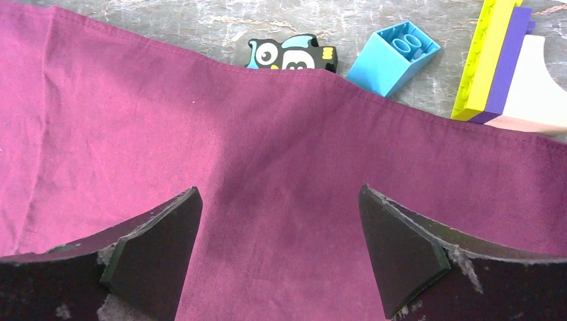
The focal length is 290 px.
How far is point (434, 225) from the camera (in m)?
0.09
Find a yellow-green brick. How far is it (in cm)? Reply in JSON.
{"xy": [484, 59], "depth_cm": 16.8}
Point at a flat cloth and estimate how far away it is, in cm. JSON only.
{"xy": [267, 154], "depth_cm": 18.8}
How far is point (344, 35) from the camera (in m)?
0.23
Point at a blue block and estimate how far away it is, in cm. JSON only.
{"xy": [394, 57], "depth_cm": 17.8}
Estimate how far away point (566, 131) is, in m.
0.17
